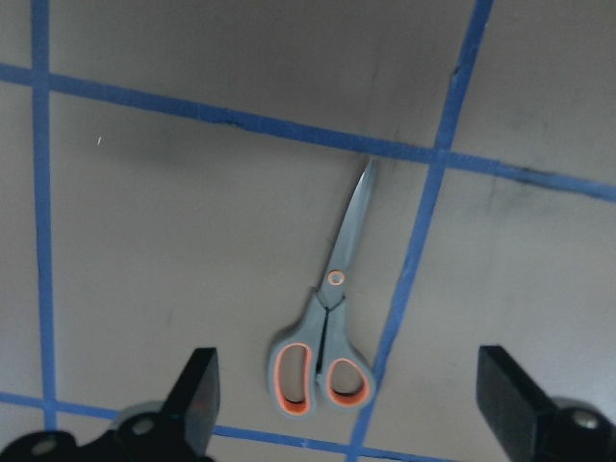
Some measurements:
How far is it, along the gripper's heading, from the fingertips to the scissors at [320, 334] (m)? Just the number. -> 0.142
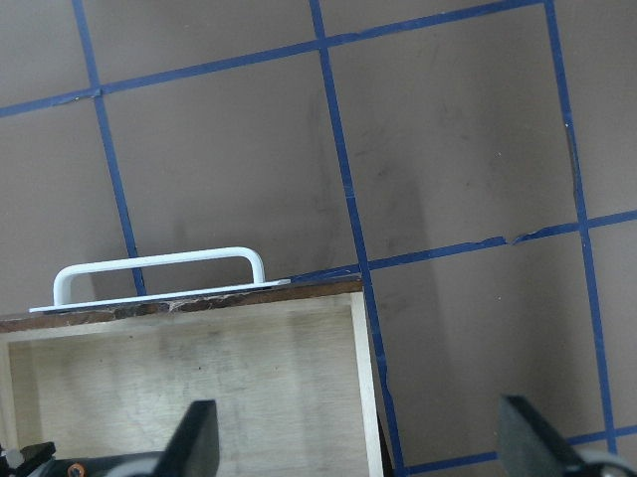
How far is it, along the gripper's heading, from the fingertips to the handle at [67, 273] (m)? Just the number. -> 0.208
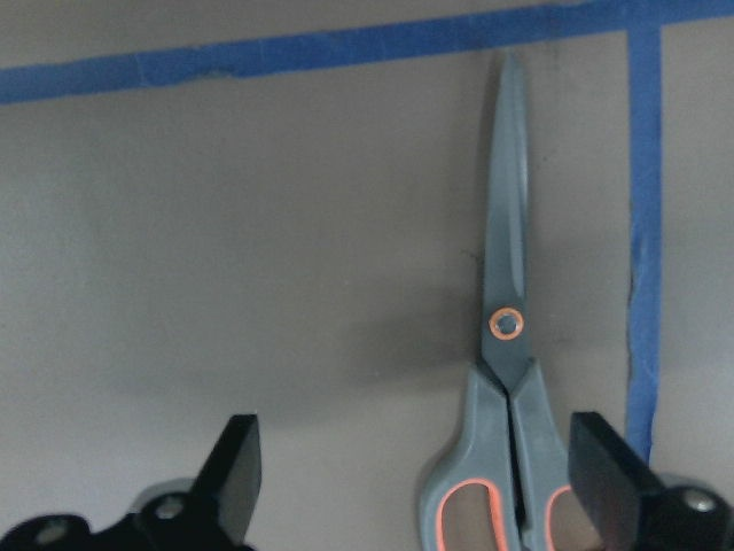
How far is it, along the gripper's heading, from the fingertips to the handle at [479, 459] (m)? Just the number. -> 0.015
